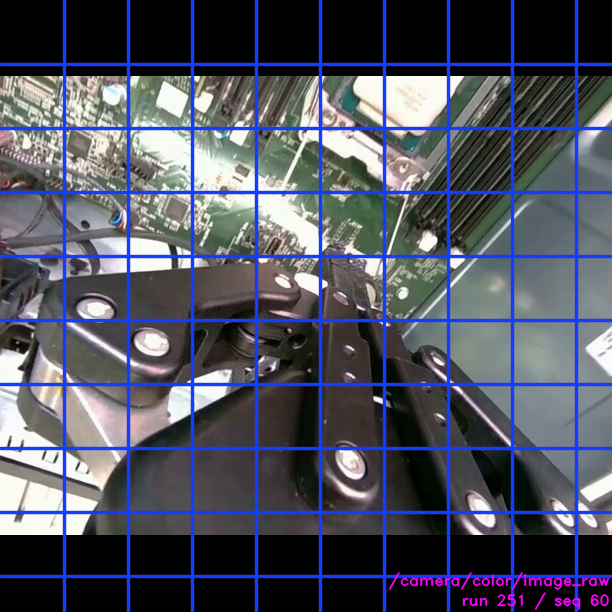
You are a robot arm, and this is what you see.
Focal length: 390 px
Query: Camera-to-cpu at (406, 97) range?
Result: About 183 millimetres from the camera.
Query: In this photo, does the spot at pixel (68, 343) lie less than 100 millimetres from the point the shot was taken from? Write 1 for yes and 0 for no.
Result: 1
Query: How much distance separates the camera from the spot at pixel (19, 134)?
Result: That's 203 millimetres.
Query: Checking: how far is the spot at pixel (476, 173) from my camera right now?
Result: Approximately 207 millimetres.
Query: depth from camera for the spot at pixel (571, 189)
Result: 187 millimetres, roughly.
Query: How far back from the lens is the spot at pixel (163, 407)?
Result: Around 75 millimetres.
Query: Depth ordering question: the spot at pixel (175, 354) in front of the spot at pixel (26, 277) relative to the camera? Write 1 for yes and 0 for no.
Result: 1
